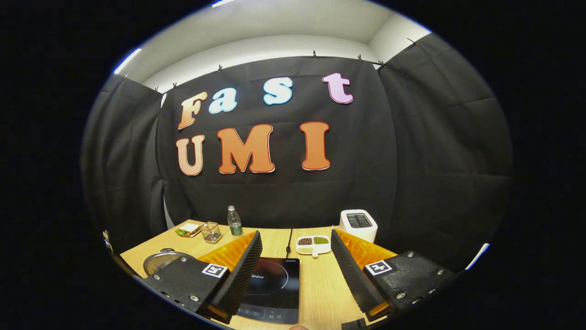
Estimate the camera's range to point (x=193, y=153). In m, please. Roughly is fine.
Maybe 0.83 meters.
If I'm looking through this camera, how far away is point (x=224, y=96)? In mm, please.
It's 804 millimeters away.
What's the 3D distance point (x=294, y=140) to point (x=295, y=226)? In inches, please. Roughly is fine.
Best guess: 23 inches.
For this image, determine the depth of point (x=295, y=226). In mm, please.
About 839 millimeters.
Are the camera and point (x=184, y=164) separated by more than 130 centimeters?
no
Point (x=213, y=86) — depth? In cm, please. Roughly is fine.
80 centimeters.
